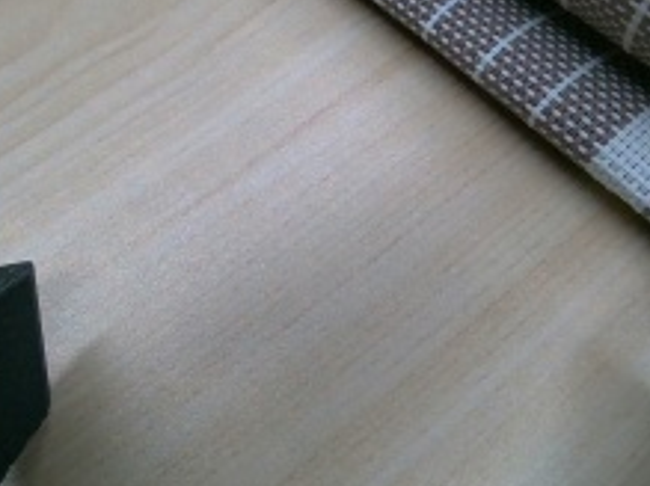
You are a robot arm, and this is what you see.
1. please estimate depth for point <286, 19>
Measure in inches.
5.2in.
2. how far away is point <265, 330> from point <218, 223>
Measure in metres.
0.021m.
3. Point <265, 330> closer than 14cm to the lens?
Yes.
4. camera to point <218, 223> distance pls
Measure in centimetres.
11.0cm.
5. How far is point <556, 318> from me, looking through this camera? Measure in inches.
4.1in.
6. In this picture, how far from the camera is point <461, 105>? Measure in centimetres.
12.3cm.
